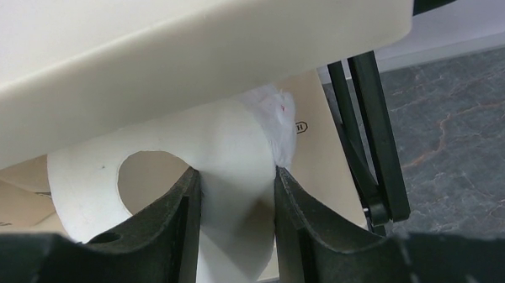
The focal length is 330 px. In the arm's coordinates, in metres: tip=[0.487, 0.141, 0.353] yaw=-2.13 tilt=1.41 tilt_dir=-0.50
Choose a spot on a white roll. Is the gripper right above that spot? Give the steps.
White roll: pixel (219, 138)
Where the gripper would land: (238, 174)
Offset right in the picture ≈ 0.001 m
Offset up in the picture ≈ 0.006 m
Picture right, in the arm's axes = (cos(yaw), sin(yaw)) = (cos(-2.13), sin(-2.13)) = (-0.531, -0.848)
Picture up, in the arm's axes = (-sin(yaw), cos(yaw)) = (0.848, -0.531)
Move = offset right × picture right + offset up × picture up = 0.001 × (-0.531, -0.848) + 0.006 × (0.848, -0.531) = (0.005, -0.004) m
New position = tip + move = (0.487, 0.141) + (0.005, -0.004) = (0.492, 0.137) m
Distance to move = √(0.005² + (-0.004)²) = 0.006 m
Lined up (within 0.02 m)? 0.006 < 0.02, so yes
